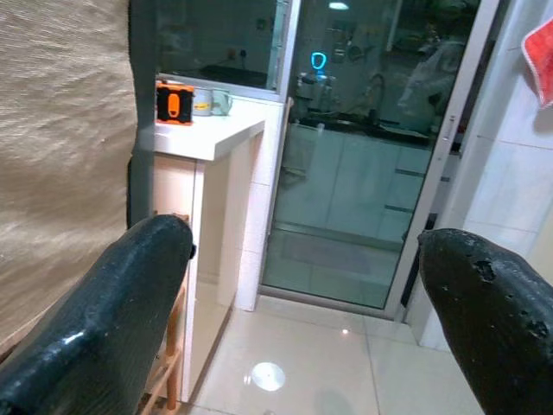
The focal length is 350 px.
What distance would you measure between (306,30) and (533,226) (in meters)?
0.958

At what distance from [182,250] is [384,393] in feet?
3.833

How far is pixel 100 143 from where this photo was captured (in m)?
0.388

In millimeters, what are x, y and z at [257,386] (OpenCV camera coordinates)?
(-54, 539, 1024)

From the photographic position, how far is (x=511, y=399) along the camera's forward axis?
6.6 centimetres

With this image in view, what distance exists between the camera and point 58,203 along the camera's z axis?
345mm

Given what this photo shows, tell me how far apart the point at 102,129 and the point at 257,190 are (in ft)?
2.514

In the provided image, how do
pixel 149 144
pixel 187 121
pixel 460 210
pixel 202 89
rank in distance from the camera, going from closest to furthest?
pixel 149 144
pixel 187 121
pixel 202 89
pixel 460 210

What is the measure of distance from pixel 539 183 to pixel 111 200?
117.7 cm

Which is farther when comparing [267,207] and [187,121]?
[267,207]

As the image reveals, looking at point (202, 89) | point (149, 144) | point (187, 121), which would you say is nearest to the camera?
point (149, 144)

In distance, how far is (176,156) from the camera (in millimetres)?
680

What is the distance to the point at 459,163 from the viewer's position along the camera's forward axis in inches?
46.43

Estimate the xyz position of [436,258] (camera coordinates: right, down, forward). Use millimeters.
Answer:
(42, 14, 90)

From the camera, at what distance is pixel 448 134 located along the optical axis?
1.176m

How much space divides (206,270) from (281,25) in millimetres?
787

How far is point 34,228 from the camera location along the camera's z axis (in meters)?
0.320

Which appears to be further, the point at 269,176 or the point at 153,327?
the point at 269,176

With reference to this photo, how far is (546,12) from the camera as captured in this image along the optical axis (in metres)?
0.934

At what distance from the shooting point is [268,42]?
1112 mm

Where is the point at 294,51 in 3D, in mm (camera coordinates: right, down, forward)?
(59, -483, 1098)

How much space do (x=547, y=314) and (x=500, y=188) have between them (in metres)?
1.197
